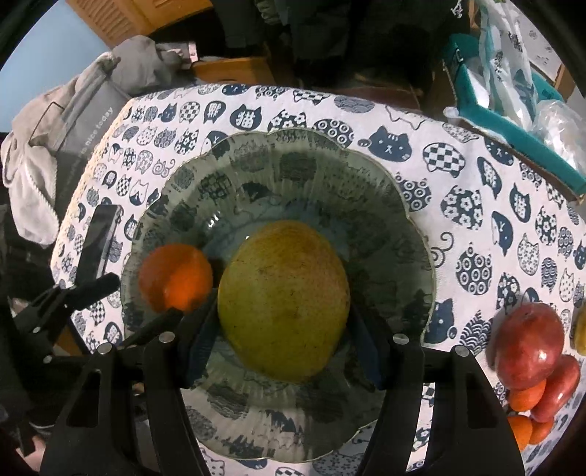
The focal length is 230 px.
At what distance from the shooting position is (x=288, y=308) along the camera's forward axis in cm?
8.2

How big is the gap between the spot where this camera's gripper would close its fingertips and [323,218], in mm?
79

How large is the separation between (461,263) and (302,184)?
146mm

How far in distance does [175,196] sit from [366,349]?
23.0 centimetres

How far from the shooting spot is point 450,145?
5.74 inches

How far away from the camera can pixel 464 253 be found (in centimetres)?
12.2

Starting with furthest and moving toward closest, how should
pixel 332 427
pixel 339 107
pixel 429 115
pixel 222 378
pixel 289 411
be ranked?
1. pixel 429 115
2. pixel 339 107
3. pixel 222 378
4. pixel 289 411
5. pixel 332 427

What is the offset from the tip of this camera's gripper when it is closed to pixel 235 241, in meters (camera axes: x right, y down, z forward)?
(-0.044, -0.032, 0.071)

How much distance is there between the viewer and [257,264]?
0.295 ft

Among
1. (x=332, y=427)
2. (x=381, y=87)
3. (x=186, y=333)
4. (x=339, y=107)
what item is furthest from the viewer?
(x=381, y=87)

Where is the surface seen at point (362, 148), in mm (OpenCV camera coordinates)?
(69, -78, 180)

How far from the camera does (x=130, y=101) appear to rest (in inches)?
12.81

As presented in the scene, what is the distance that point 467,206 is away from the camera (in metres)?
0.126

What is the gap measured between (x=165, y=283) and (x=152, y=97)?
0.350m

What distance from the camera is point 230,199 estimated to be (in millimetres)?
218

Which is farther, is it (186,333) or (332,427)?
(332,427)

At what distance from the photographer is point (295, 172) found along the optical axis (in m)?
0.198

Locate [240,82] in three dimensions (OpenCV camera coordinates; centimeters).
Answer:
(-14.0, -50.5, 60.4)

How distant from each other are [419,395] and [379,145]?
186 mm

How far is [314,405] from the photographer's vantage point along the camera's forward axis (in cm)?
13.3

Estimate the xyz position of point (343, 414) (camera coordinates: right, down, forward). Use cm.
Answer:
(4.3, 12.6, 12.0)

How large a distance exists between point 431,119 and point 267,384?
27.8 centimetres

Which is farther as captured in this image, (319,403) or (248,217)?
(248,217)

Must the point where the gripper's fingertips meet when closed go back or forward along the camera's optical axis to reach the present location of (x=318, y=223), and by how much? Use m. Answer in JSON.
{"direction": "forward", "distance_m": 0.051}

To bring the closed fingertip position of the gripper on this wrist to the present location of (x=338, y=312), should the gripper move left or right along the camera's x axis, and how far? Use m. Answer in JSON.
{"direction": "right", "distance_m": 0.022}

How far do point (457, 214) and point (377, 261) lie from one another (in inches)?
2.88

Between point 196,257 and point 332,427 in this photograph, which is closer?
point 332,427
